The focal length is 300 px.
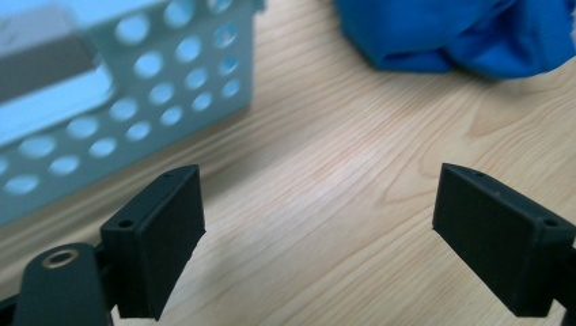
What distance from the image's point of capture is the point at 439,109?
6.78 inches

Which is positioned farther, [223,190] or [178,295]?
[223,190]

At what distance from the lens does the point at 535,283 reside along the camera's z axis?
0.065 m

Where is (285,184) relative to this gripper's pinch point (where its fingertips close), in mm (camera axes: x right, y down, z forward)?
(-11, 3, 29)

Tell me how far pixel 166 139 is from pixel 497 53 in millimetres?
186

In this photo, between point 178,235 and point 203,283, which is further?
point 203,283

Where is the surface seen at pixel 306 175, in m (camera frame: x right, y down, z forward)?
(0.009, 0.006, 0.146)

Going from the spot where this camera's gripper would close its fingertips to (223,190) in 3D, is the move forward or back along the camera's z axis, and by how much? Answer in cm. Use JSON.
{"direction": "forward", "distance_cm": 2.6}

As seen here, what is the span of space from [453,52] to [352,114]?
0.070 metres

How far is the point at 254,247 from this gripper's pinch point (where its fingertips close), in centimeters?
4.0

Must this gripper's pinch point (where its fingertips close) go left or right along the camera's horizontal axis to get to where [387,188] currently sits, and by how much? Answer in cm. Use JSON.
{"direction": "right", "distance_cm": 3.9}

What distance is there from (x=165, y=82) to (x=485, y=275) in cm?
12.1

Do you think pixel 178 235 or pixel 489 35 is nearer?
pixel 178 235

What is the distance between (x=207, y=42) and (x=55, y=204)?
9.9cm

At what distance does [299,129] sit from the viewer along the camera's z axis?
158 mm

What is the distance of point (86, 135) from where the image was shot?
0.109m

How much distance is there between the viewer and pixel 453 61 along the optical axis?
0.590 feet

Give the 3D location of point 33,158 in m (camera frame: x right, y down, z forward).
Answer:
(-0.090, -0.002, 0.104)

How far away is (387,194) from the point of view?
0.144 meters

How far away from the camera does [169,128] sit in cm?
13.4

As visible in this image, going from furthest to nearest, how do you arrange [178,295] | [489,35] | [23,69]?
[489,35] > [178,295] > [23,69]

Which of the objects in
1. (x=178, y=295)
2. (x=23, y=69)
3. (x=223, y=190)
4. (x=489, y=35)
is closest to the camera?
(x=23, y=69)

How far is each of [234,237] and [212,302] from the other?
0.027m

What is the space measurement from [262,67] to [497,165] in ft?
0.466

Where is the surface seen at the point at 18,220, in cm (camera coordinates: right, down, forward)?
(-11.6, 2.5, 12.5)

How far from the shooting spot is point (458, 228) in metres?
0.087

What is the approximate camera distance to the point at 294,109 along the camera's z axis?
6.48 inches
